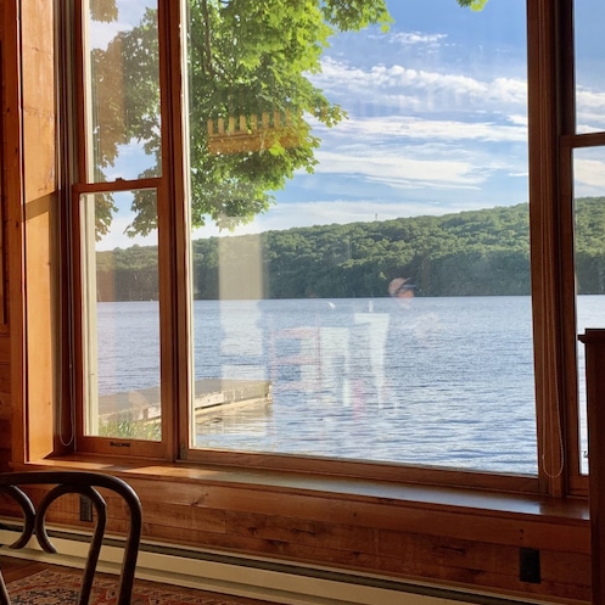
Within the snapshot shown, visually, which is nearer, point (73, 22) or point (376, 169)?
point (376, 169)

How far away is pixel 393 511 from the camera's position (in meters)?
3.60

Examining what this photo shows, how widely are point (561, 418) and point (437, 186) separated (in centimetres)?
101

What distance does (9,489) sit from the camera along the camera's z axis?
2044 millimetres

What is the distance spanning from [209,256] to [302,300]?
524 mm

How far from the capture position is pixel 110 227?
185 inches

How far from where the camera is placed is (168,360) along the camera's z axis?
447 cm

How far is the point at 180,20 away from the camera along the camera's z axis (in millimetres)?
4447

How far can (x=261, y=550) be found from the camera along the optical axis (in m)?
4.00

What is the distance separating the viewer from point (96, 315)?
4.75 metres

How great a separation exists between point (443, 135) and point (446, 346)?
2.72 feet

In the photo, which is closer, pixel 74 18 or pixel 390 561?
pixel 390 561

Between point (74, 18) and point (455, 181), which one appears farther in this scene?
point (74, 18)

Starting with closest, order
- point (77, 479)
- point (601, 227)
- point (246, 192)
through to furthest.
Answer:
1. point (77, 479)
2. point (601, 227)
3. point (246, 192)

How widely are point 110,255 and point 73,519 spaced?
1251 mm

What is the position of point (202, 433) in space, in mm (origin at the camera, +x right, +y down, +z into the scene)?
(-455, 599, 4437)

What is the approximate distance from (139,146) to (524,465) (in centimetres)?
231

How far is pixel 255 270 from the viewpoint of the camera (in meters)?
4.30

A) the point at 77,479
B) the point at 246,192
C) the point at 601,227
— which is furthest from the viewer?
the point at 246,192

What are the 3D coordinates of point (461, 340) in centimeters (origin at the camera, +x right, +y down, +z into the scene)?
(62, 15, 377)

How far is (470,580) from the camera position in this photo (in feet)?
11.5

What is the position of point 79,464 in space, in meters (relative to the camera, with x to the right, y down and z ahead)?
(-1.03, 0.75, 4.49)

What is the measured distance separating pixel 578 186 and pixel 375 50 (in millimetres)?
1038
